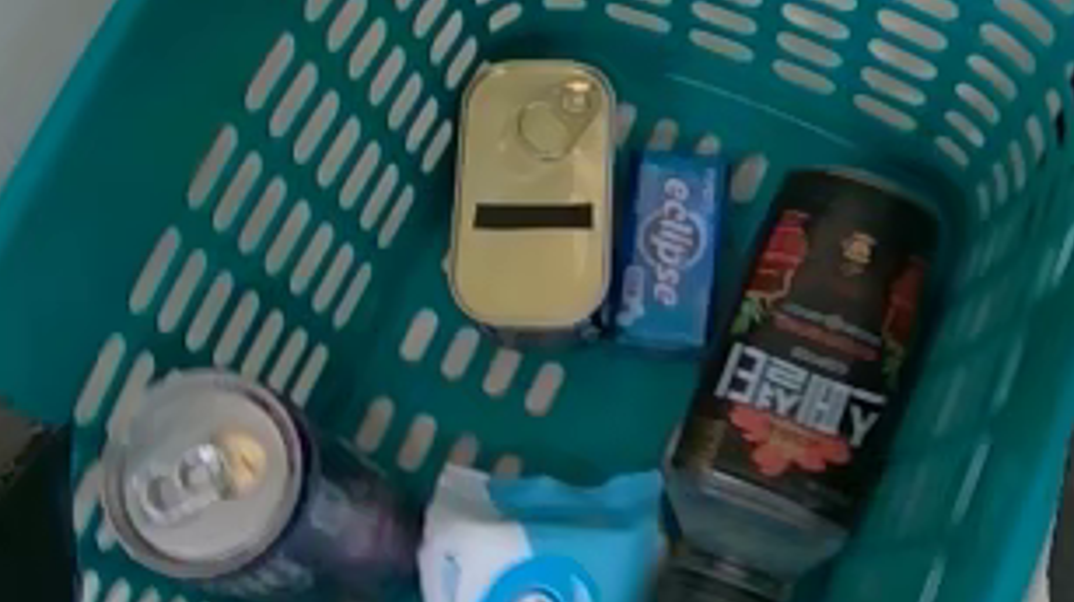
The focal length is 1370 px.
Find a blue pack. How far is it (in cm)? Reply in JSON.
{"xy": [669, 236], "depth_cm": 50.5}
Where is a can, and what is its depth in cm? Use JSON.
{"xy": [225, 498], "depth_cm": 35.7}
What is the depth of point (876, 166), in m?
0.534
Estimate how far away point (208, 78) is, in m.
0.373
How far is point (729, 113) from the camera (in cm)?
54.0
